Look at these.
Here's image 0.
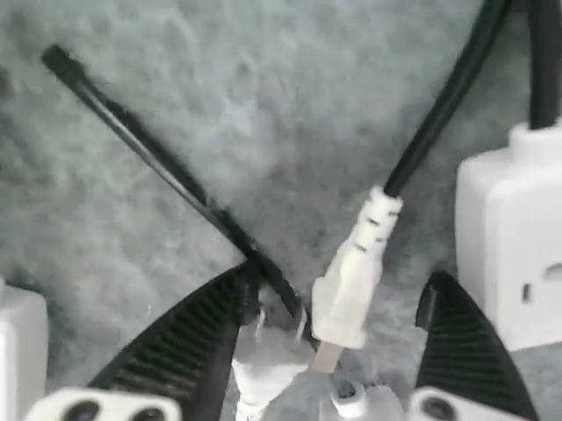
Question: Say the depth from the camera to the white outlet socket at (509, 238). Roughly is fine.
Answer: 10 centimetres

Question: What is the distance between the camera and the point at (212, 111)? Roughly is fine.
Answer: 10 centimetres

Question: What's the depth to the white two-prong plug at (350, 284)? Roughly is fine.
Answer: 11 centimetres

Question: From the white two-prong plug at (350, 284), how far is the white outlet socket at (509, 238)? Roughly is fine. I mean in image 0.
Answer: 4 centimetres

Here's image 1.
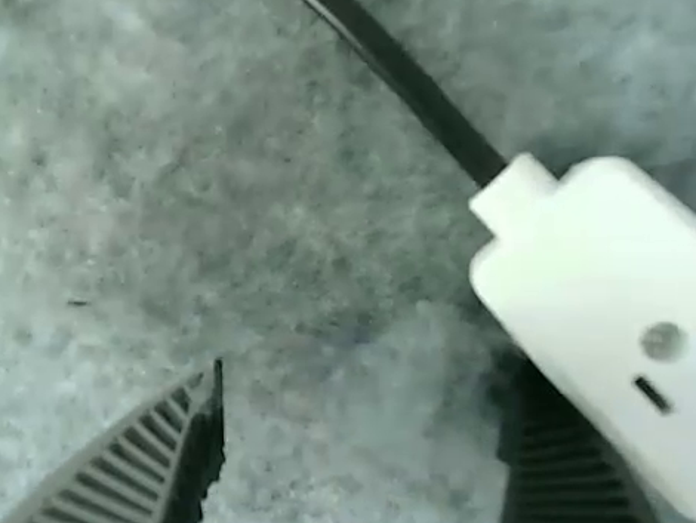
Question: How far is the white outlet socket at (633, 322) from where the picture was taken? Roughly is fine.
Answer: 11 centimetres

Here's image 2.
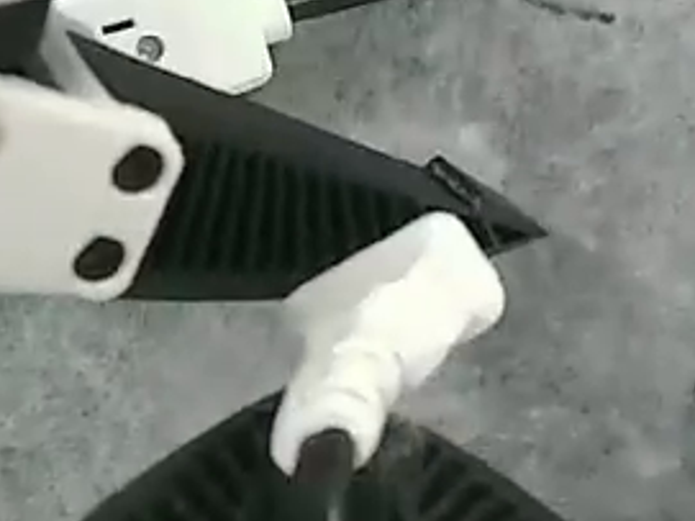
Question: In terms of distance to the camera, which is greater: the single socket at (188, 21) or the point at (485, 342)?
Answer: The point at (485, 342)

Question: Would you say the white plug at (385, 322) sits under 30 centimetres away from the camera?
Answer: Yes

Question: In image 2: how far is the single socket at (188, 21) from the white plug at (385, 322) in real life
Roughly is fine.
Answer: 14 centimetres

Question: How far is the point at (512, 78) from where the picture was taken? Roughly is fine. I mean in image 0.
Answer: 9 centimetres

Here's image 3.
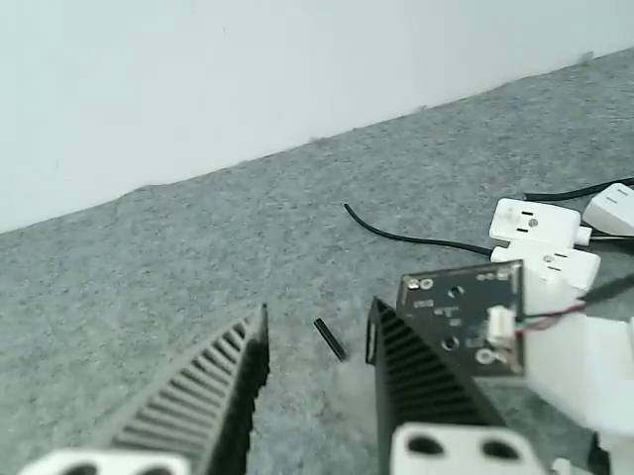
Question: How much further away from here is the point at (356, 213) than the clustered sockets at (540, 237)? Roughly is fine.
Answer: 8 centimetres

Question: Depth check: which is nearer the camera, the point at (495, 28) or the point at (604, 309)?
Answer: The point at (604, 309)

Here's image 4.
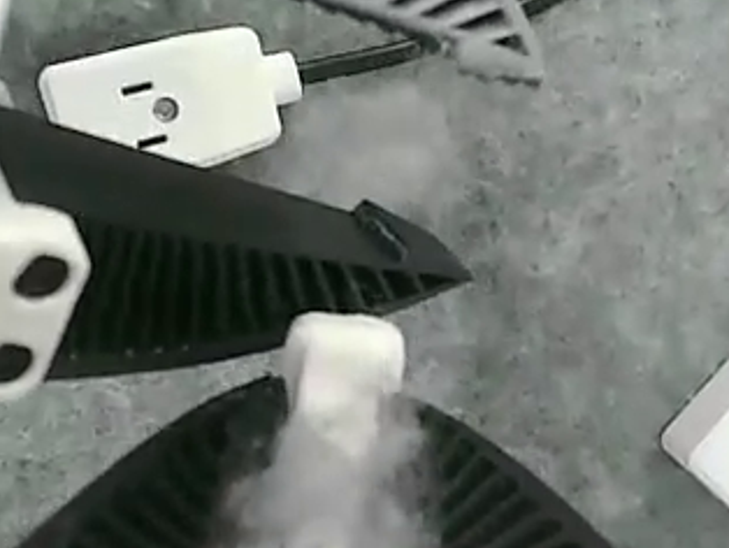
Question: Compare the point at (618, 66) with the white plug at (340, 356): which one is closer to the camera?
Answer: The white plug at (340, 356)

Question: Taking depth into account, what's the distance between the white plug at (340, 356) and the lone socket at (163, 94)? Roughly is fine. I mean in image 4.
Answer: 13 centimetres

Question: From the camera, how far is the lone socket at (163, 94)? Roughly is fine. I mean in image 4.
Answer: 23 centimetres

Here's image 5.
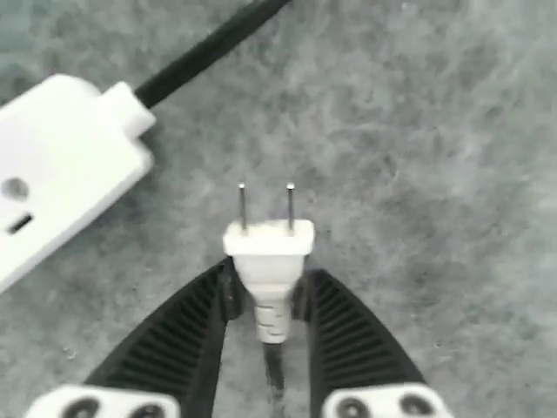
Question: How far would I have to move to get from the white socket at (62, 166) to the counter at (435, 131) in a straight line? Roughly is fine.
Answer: 9 centimetres

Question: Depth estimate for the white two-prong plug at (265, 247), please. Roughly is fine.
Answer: 11 centimetres

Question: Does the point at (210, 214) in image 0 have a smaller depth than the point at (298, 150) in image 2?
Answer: Yes

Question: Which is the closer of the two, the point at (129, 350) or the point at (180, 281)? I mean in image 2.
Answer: The point at (180, 281)

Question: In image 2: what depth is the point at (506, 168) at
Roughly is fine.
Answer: 28 centimetres

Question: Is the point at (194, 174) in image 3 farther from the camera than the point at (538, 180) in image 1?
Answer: Yes

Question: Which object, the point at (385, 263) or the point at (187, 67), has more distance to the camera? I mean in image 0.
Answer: The point at (385, 263)

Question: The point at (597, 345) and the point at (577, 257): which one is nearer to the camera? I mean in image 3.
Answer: The point at (597, 345)

